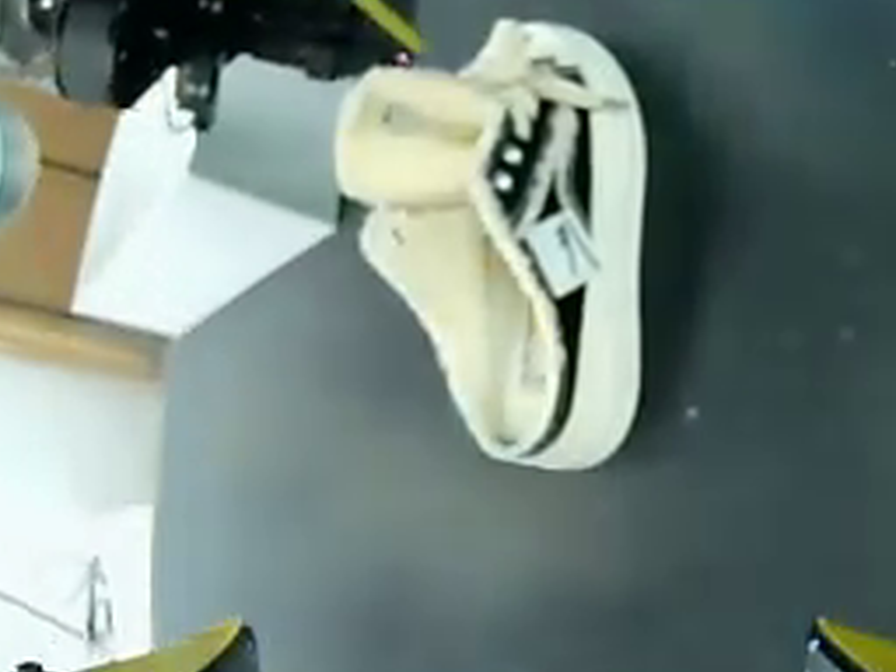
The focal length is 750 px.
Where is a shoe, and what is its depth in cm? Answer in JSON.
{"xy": [498, 176], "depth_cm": 32.2}
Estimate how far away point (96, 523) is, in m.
1.40
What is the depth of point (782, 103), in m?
0.33
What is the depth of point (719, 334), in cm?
33.1
